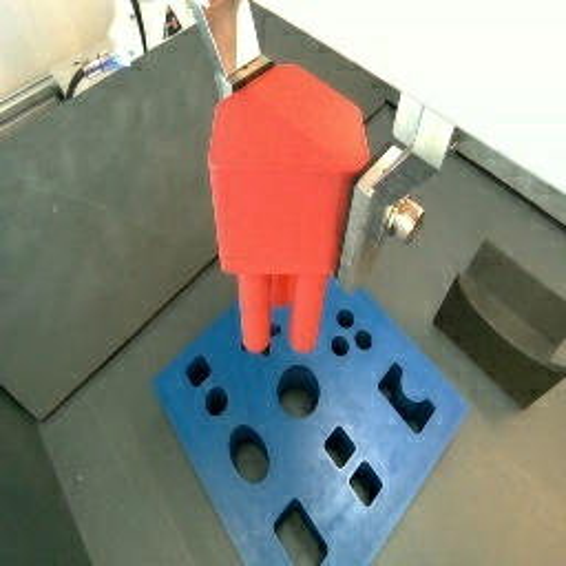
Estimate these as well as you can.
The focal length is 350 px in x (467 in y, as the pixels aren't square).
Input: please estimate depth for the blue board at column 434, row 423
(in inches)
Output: About 13.0 inches.
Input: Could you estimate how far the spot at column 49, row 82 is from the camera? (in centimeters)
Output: 68.5 centimeters from the camera.
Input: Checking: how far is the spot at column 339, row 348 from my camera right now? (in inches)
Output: 15.2 inches, roughly.
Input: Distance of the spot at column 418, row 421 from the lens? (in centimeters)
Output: About 37.1 centimeters from the camera.
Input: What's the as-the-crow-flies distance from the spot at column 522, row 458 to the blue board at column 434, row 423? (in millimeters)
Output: approx 118 millimeters
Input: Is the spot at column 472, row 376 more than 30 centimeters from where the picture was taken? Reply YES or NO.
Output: YES
